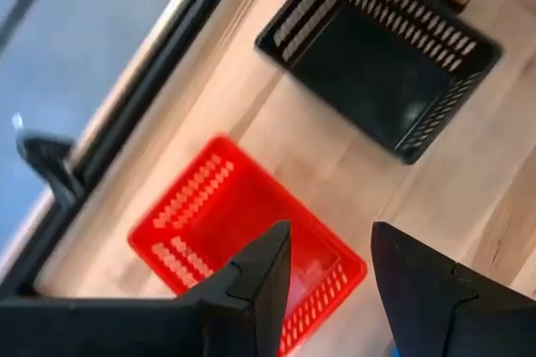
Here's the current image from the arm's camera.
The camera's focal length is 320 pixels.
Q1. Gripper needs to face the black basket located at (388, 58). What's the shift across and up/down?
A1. Right 6.4 centimetres, then up 6.2 centimetres

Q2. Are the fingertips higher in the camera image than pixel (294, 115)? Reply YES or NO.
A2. NO

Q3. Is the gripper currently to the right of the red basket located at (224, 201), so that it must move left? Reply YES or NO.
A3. YES

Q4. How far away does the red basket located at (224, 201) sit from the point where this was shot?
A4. Around 30.3 centimetres

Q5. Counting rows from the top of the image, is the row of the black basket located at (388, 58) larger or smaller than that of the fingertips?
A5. Smaller

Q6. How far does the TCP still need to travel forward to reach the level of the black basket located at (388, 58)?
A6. Around 22.1 centimetres

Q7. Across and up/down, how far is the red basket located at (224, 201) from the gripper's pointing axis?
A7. Left 8.9 centimetres, then down 6.6 centimetres

